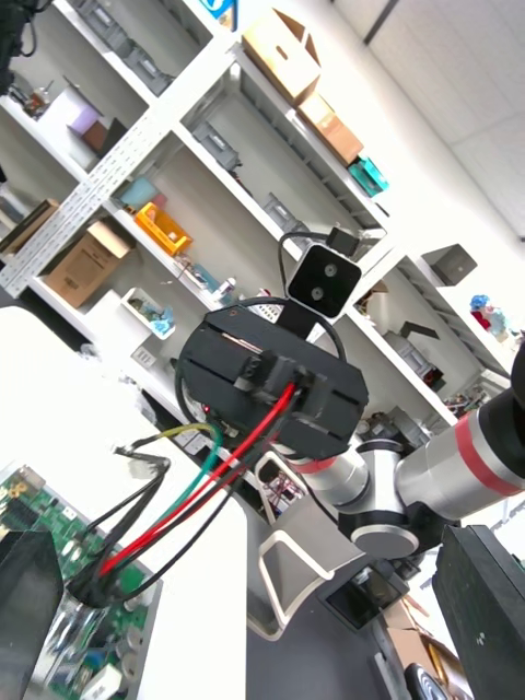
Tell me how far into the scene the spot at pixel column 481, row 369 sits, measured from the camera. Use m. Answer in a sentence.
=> It's roughly 3.15 m from the lens.
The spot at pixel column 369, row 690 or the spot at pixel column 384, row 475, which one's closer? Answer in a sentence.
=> That would be the spot at pixel column 384, row 475.
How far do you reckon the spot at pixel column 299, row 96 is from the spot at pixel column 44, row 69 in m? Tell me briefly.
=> 1.49 m
